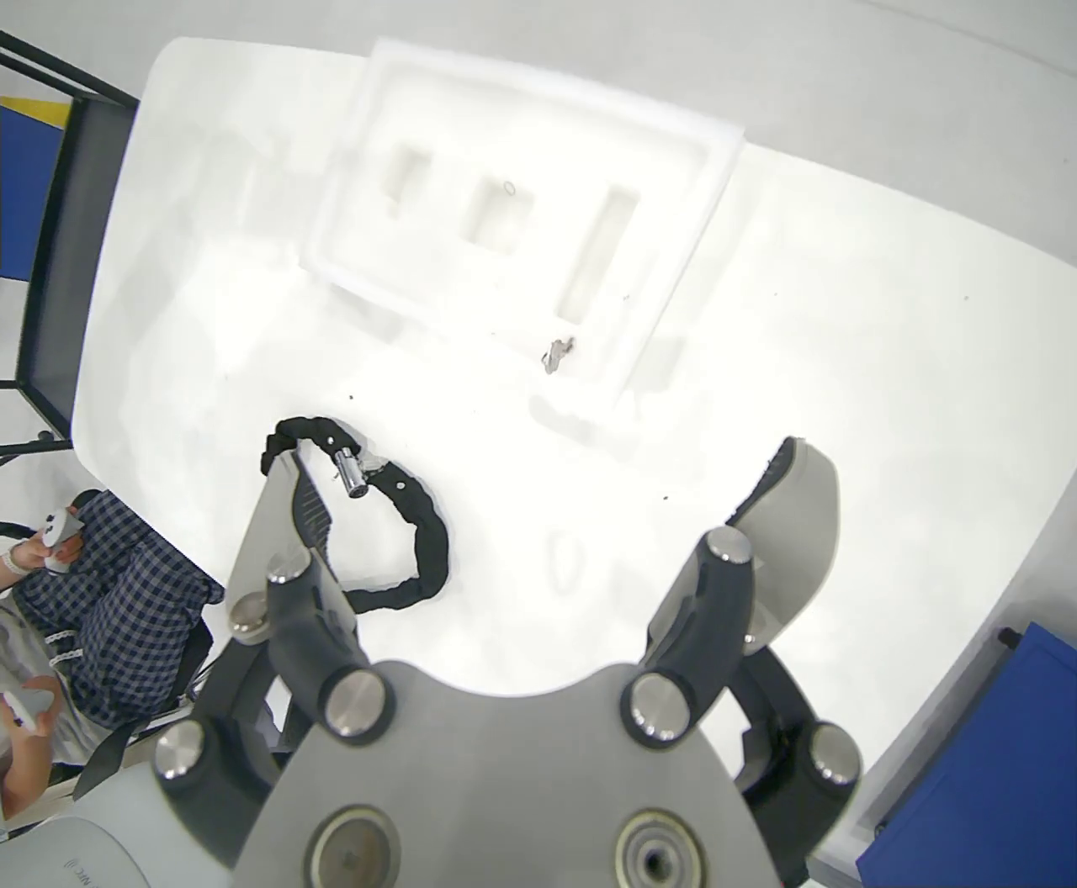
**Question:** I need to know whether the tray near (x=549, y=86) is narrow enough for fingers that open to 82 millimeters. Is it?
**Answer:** No.

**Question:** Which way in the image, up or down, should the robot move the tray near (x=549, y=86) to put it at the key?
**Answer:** Down.

